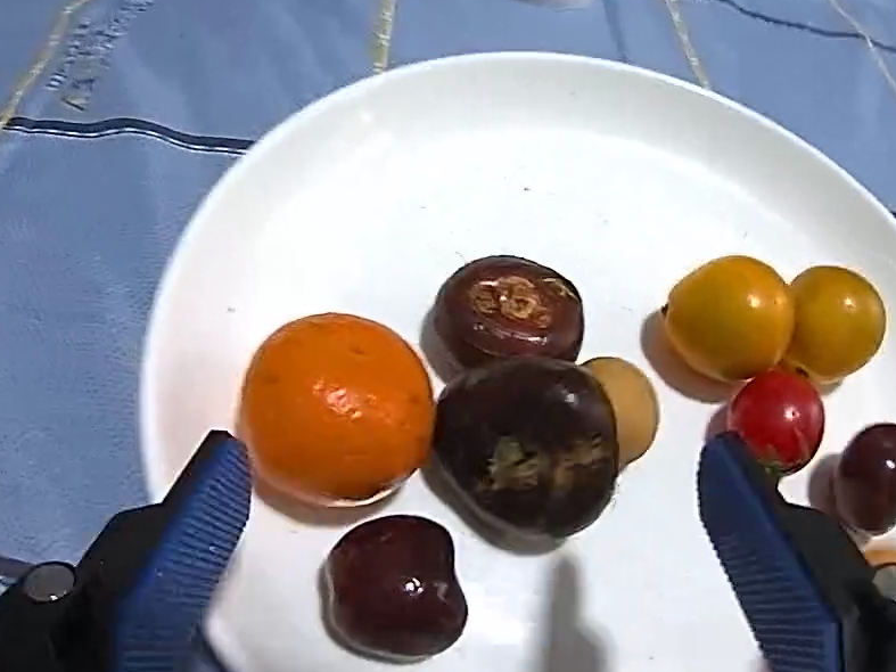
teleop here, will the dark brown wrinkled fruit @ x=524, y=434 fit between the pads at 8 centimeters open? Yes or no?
yes
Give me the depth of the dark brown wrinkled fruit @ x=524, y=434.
~15.4 centimeters
